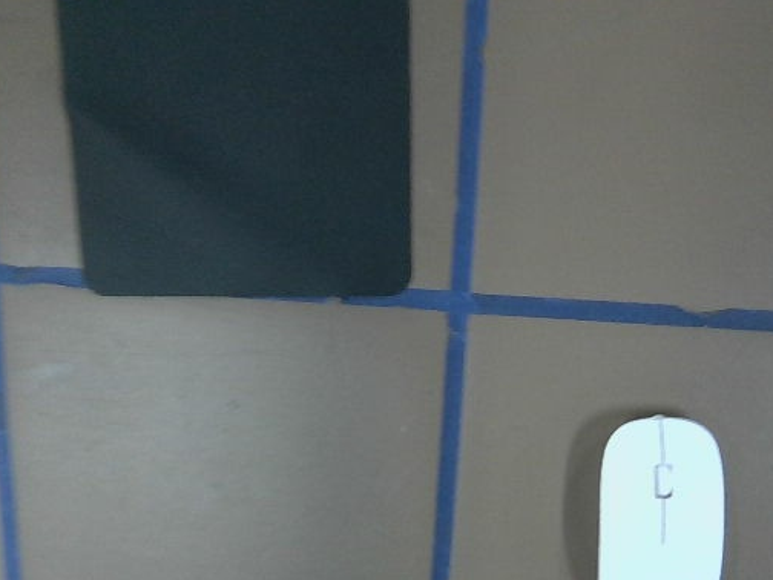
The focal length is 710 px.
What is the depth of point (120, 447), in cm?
37.4
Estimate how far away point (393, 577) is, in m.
0.380
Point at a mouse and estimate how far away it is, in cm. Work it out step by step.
Position in the image: (661, 479)
Opposite edges: (600, 522), (725, 526)
Span in pixels = √((725 − 600)² + (526 − 522)²) = 125 px
Physical span ≈ 5.9 cm
Depth = focal length × physical span ÷ span in pixels = 710 × 5.9 ÷ 125 = 33.5 cm
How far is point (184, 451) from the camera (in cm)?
37.2
